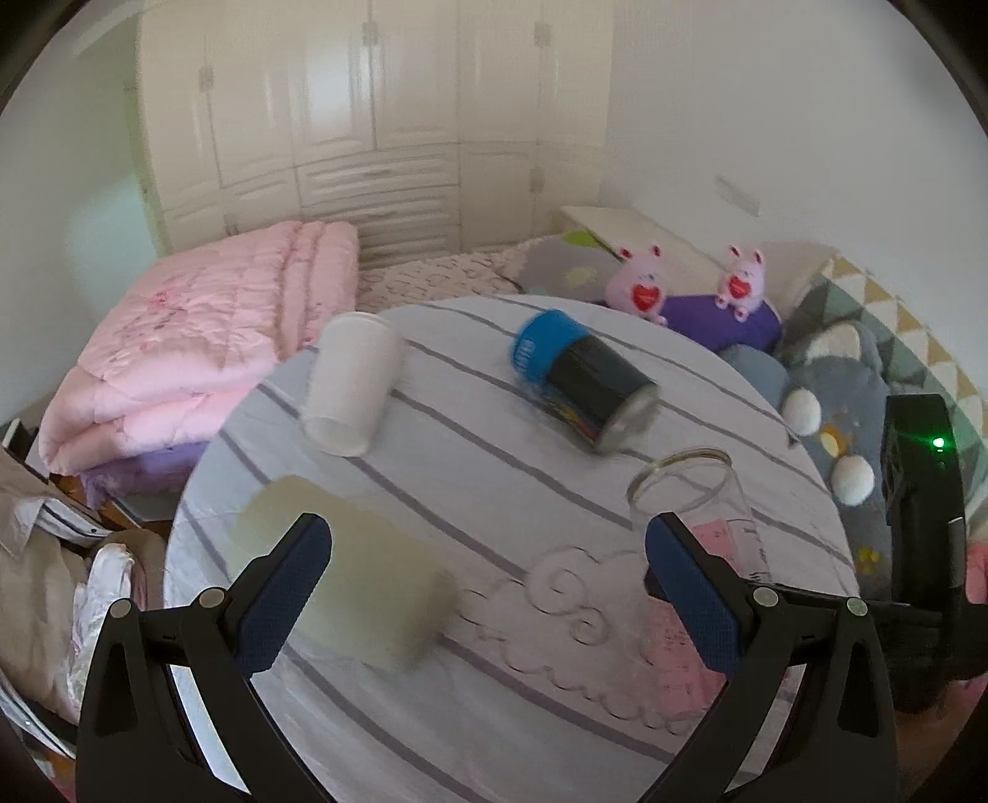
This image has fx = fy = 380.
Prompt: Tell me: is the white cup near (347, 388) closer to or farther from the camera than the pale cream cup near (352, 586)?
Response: farther

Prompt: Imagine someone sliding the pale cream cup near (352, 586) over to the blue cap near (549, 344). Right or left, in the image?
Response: right

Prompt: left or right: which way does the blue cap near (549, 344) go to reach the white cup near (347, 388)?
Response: left

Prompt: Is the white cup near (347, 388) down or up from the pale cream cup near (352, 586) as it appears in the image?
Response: up

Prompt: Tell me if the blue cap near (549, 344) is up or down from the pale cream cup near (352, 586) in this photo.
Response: up

